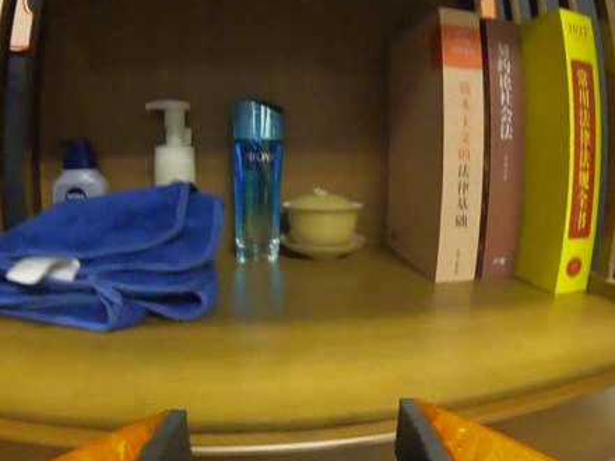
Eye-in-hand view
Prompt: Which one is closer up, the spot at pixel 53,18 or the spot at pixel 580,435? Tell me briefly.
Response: The spot at pixel 580,435 is nearer.

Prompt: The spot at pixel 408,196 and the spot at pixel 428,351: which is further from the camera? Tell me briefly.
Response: The spot at pixel 408,196, I'd say.

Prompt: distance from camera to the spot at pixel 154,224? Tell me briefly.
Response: 31.3 centimeters from the camera.

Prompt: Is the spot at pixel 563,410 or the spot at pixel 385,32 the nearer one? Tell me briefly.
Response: The spot at pixel 563,410 is nearer the lens.

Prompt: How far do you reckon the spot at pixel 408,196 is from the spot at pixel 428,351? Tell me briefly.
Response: My estimate is 24.7 centimeters.

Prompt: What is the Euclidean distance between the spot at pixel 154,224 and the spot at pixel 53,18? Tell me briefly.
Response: It comes to 37.2 centimeters.

